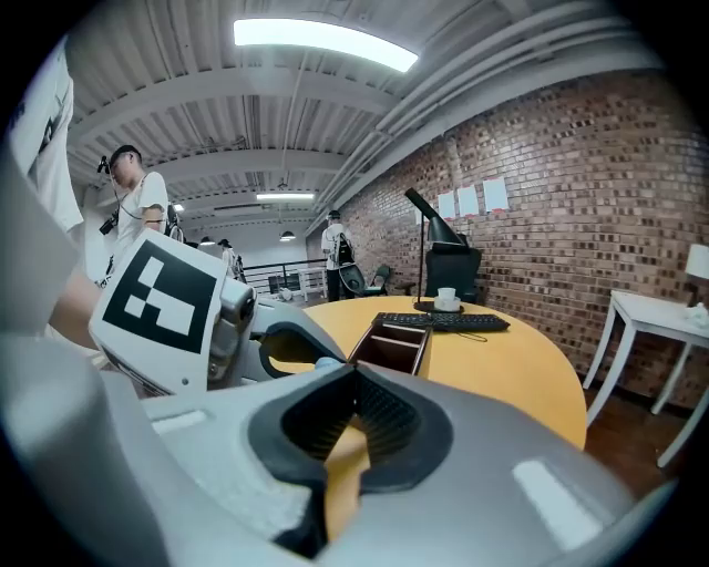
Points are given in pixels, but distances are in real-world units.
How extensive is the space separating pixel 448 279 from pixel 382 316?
1076 millimetres

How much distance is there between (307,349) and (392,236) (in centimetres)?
263.3

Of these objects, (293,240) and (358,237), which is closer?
(358,237)

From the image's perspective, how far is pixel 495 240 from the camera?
4.082ft

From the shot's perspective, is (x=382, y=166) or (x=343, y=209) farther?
(x=343, y=209)

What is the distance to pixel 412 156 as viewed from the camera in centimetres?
189.9

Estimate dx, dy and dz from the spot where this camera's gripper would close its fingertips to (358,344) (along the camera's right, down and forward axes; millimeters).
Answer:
(10, 49, 152)

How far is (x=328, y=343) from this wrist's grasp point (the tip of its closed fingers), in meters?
0.07

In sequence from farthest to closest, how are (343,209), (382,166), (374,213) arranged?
(343,209) > (374,213) > (382,166)

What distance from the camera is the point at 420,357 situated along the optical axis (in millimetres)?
206

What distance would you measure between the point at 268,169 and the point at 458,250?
120.68 inches

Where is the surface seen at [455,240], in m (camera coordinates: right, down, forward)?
(0.385, -0.158, 0.584)

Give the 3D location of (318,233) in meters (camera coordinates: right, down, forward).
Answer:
(-1.042, -1.332, 4.425)

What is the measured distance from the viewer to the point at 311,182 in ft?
12.03

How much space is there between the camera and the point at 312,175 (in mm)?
3332

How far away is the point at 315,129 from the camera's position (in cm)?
196.0

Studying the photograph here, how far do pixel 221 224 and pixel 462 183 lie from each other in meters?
5.55

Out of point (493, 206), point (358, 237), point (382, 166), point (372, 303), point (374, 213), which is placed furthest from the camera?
point (358, 237)

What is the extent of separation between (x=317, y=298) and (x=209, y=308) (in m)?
4.01

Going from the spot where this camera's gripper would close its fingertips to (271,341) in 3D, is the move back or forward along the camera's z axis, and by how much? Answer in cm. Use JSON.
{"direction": "forward", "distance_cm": 3.8}

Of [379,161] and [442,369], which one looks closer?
[442,369]

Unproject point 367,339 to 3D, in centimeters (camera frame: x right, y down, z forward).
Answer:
(1.8, 9.7, 27.1)

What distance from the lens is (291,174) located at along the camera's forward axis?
314.5 cm

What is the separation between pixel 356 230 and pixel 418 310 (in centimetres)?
328.2

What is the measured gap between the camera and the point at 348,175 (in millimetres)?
2897

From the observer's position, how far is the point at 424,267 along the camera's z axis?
2131mm

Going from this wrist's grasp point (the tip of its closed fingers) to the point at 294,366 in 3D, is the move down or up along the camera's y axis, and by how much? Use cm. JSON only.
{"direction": "down", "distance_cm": 15.4}
